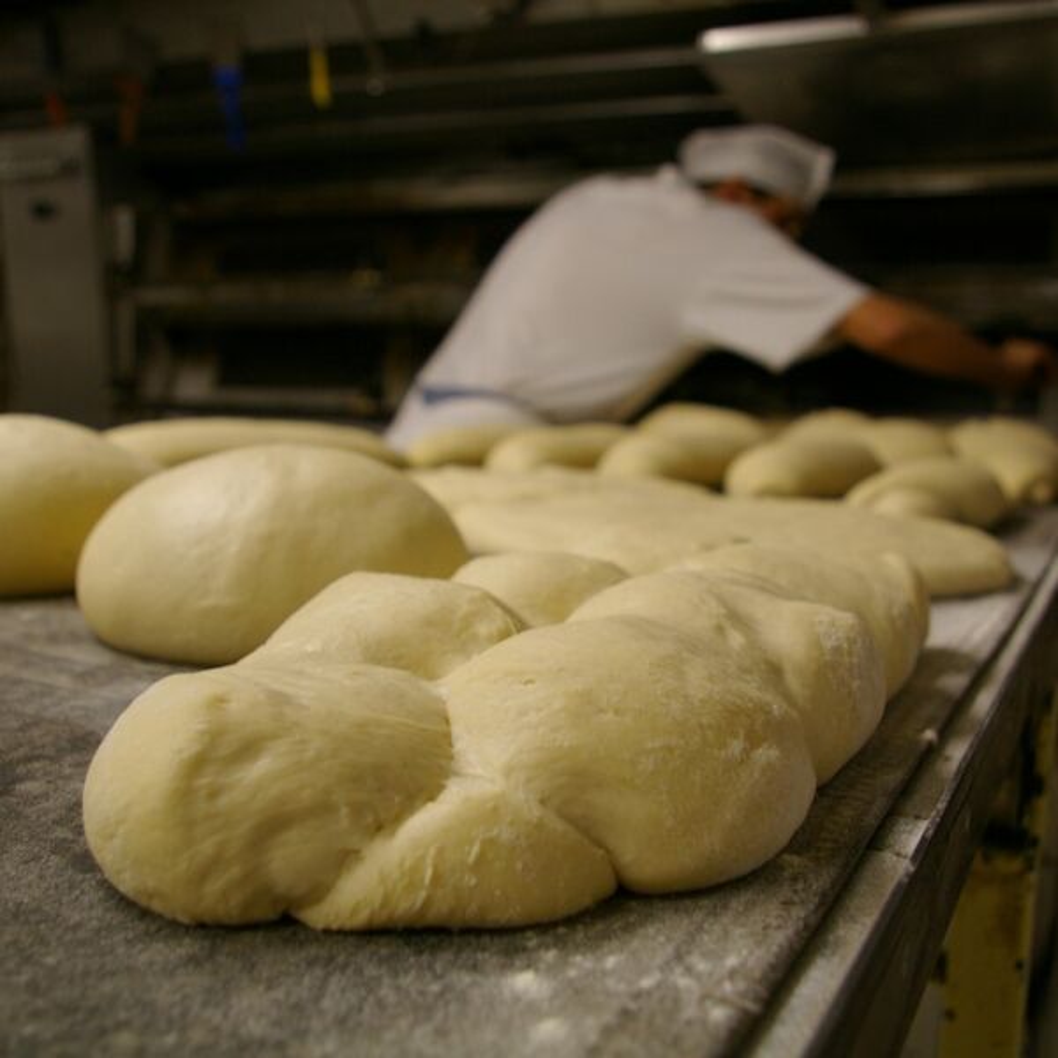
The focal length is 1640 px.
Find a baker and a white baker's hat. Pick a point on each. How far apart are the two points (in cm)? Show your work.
Baker: at (674, 295), depth ≈ 258.0 cm
White baker's hat: at (759, 161), depth ≈ 264.0 cm
Gap across the image ≈ 26.5 cm
Depth gap = 264.0 - 258.0 = 6.0 cm
Straight-line distance = sqrt(gap across the image^2 + depth gap^2) = sqrt(26.5^2 + 6.0^2) = 27.2 cm
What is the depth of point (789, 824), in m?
1.125
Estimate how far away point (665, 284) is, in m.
2.584
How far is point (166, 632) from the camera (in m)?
1.353
